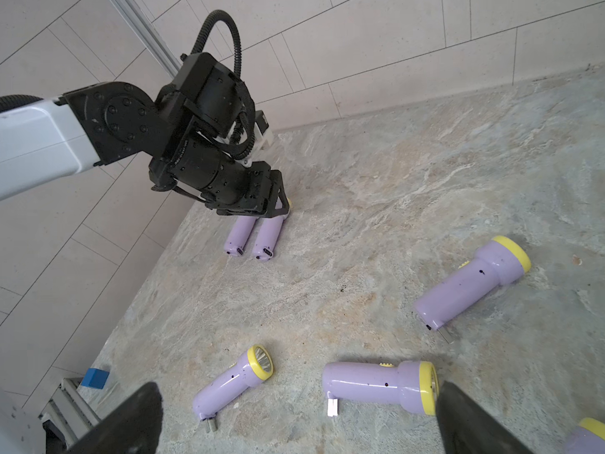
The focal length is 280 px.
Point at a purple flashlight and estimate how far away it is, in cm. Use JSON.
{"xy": [250, 371], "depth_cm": 38.1}
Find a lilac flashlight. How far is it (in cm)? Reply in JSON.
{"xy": [500, 264], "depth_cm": 30.0}
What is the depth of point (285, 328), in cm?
43.5
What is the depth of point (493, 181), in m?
0.396
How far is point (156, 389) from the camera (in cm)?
9.2
